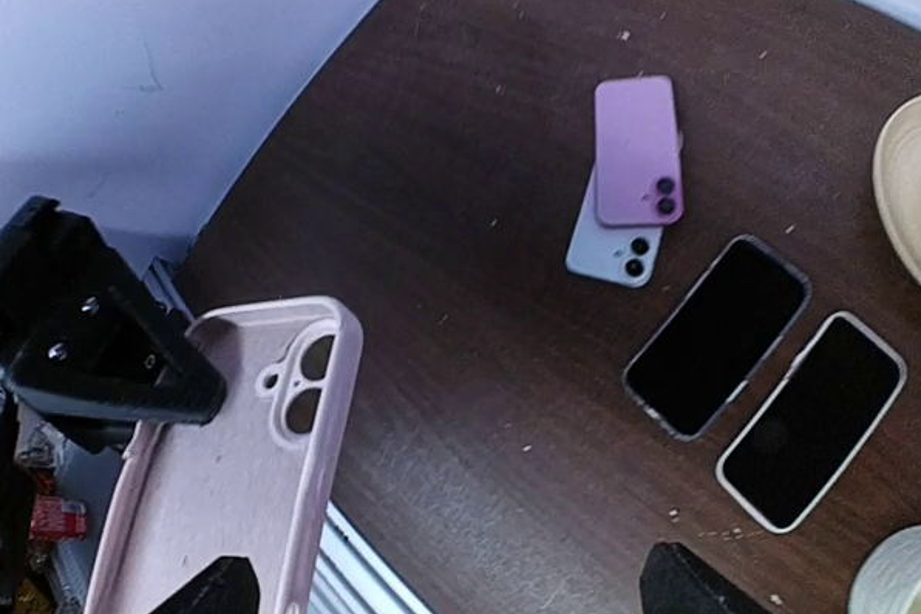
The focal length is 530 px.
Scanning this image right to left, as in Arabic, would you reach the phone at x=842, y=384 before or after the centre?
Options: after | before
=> before
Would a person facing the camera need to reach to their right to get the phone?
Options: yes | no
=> no
